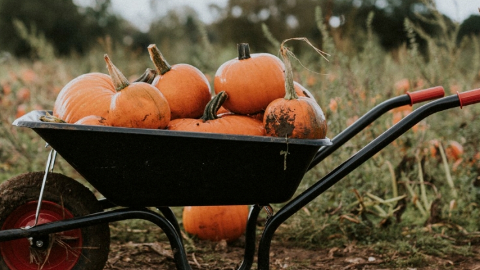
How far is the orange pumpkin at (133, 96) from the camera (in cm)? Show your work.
Endpoints: (107, 54), (107, 123)
Actual size: about 23.3 cm
Apparent size = 123 - 54 = 69 px
Focal length: about 600 px
Distance from the camera = focal length * actual size / apparent size = 600 * 23.3 / 69 = 202.6 cm
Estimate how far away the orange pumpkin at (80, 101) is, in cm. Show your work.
Endpoints: (58, 93), (116, 93)
Actual size: about 21.1 cm
Apparent size = 116 - 58 = 58 px
Distance from the camera = focal length * actual size / apparent size = 600 * 21.1 / 58 = 218.3 cm
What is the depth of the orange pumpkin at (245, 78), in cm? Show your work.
Endpoints: (245, 42), (245, 114)
Actual size: about 25.7 cm
Apparent size = 114 - 42 = 72 px
Distance from the camera = focal length * actual size / apparent size = 600 * 25.7 / 72 = 214.2 cm
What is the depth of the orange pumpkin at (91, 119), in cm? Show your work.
Endpoints: (74, 123), (108, 124)
Actual size: about 11.7 cm
Apparent size = sqrt((108 - 74)^2 + (124 - 123)^2) = 34 px
Distance from the camera = focal length * actual size / apparent size = 600 * 11.7 / 34 = 206.5 cm
